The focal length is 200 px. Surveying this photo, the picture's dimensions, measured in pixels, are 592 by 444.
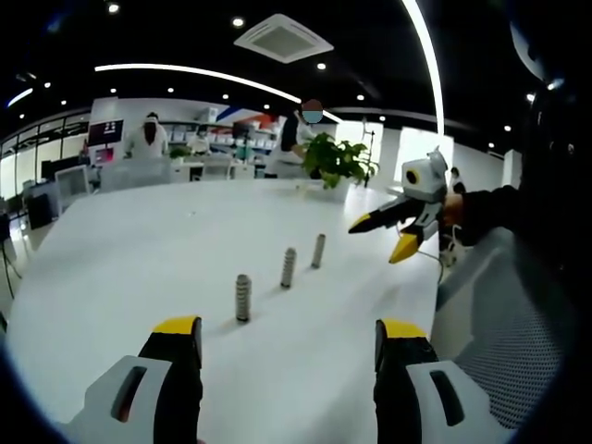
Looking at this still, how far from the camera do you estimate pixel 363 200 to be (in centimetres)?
109.6

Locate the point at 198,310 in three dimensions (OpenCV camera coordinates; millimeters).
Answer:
(-108, 92, 192)

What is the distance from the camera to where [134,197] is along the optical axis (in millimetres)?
603

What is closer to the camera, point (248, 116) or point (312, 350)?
point (312, 350)

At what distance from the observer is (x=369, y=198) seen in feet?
3.96

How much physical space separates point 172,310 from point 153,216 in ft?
1.25

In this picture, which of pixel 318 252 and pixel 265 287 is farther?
pixel 318 252

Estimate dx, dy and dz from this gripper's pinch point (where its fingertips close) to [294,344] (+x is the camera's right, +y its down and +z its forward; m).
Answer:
(-0.002, 0.056, 0.056)

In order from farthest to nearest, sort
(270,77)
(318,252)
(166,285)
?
1. (270,77)
2. (318,252)
3. (166,285)

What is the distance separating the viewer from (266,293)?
0.803ft

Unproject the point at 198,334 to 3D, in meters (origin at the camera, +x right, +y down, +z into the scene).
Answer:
(-0.052, 0.057, 0.087)

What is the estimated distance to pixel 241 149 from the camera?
383.6 centimetres

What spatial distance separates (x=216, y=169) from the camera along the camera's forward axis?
2672 millimetres

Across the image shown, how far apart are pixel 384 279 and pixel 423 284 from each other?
8.7 cm

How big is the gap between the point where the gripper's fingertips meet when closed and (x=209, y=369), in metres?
0.10

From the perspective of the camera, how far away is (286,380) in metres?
0.13

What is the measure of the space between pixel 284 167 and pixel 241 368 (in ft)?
5.22

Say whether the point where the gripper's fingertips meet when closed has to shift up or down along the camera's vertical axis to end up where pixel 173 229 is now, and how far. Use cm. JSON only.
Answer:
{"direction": "up", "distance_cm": 5.9}

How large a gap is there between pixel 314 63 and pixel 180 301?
411.9 centimetres

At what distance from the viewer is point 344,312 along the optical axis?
22.6 cm

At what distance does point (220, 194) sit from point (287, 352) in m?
0.74

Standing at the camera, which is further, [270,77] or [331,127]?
[331,127]

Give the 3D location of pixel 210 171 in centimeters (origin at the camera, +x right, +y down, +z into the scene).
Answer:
(-122.2, -86.3, 261.8)

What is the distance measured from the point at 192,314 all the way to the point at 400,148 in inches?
194.58

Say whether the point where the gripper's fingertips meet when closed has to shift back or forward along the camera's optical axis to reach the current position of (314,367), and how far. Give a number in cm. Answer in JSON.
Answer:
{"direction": "forward", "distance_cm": 3.1}

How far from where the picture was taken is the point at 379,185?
432.2 cm

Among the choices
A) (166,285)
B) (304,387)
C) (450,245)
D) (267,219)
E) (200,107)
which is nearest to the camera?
(304,387)
